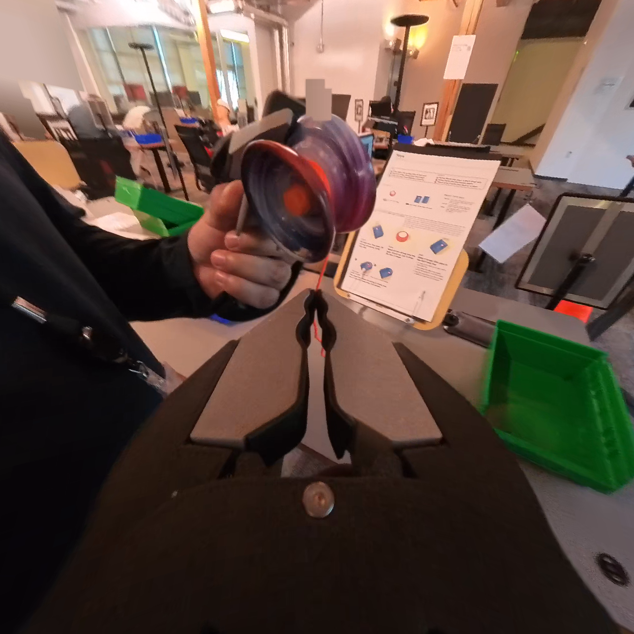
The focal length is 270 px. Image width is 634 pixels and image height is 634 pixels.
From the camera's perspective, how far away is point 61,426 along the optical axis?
0.573ft

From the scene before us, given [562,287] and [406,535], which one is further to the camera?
[562,287]

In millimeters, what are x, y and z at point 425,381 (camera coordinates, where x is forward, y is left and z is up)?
(80, -33, -19)

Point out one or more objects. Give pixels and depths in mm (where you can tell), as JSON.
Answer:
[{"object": "green bin", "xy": [549, 404], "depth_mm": 584}, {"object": "clipboard", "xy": [421, 237], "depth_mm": 718}, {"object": "red string", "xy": [321, 275]}, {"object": "grey table", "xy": [549, 488], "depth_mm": 461}, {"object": "yoyo", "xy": [308, 196], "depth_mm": 110}]

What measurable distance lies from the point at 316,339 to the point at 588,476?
570 mm

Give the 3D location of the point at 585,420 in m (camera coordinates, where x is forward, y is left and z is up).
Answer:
(0.533, -0.538, -0.207)

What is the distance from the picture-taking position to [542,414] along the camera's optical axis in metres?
0.567

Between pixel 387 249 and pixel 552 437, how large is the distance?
1.828 feet

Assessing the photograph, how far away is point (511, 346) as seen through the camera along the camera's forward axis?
669 millimetres

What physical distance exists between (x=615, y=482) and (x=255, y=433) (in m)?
0.645

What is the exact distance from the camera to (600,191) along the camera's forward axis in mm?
4833

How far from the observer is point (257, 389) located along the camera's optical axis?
0.077 metres

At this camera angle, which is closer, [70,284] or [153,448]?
[153,448]

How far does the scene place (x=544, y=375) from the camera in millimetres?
646

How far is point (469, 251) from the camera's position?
2878 mm

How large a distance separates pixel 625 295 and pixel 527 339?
254.0cm

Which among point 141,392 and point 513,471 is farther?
point 141,392

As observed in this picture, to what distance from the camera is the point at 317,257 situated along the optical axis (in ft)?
0.407
